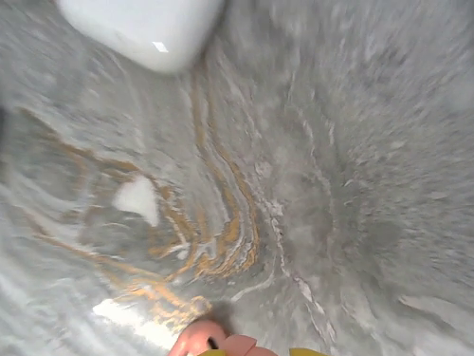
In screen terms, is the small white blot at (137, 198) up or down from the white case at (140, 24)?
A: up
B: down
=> B: down
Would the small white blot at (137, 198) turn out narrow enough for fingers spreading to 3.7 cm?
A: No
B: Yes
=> B: Yes
